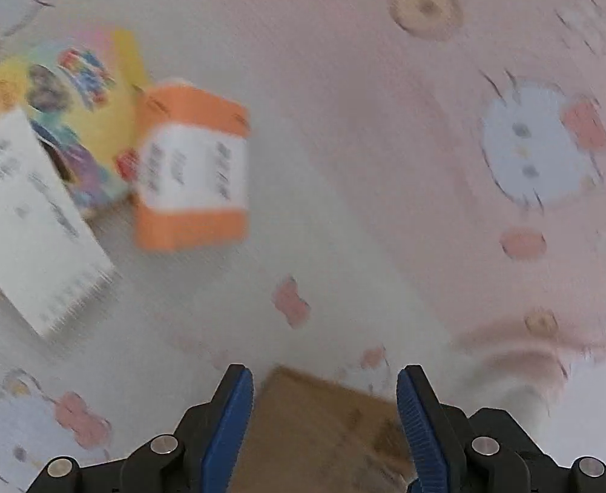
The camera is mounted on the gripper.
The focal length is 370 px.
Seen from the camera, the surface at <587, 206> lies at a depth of 37.2 cm.
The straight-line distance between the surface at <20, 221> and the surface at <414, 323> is 57.0 cm.
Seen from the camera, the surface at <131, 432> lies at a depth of 26.6 cm.
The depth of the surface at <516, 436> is 8.9 cm.
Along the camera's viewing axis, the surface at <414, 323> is 59.9 cm out.
